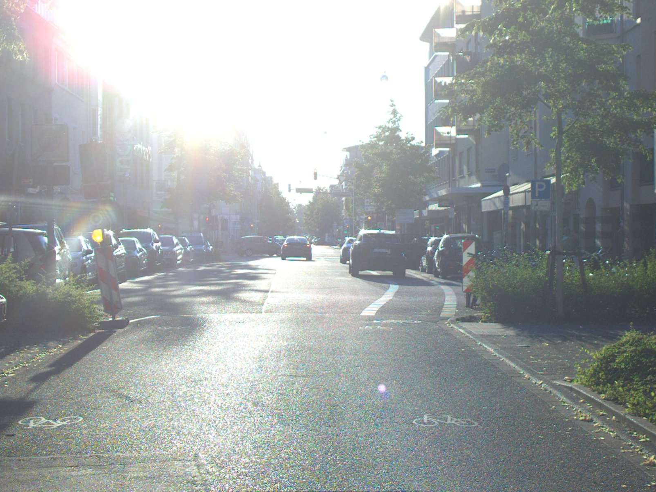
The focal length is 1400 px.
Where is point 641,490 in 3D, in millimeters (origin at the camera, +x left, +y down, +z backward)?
(-1884, 1455, -8450)

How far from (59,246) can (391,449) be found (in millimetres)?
13284

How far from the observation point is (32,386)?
1380 cm

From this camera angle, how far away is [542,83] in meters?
21.7

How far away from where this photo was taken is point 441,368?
15.4 m

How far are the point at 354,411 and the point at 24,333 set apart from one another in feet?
31.8

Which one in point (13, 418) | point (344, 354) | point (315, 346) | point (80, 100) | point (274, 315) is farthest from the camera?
point (80, 100)

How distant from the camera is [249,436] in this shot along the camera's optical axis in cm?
1033

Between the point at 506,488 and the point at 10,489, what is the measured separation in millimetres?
2996

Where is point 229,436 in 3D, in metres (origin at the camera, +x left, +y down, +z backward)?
(0.72, 1.39, -10.36)

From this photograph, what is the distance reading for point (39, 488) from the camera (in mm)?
8371

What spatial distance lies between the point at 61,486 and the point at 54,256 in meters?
17.5

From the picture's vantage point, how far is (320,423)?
36.1ft

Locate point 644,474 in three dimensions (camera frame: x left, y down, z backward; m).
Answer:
(-2.00, 1.43, -8.89)

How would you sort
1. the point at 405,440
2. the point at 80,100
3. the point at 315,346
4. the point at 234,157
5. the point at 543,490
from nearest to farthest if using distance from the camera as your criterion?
1. the point at 543,490
2. the point at 405,440
3. the point at 315,346
4. the point at 80,100
5. the point at 234,157

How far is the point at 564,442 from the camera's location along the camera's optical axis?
400 inches

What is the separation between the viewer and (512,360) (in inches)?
645

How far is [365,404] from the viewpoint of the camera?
1223 centimetres

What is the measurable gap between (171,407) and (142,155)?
215 feet

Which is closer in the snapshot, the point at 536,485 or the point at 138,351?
the point at 536,485

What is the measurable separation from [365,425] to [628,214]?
35.9m

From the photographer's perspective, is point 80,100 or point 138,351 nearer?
point 138,351

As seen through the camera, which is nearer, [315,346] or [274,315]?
[315,346]
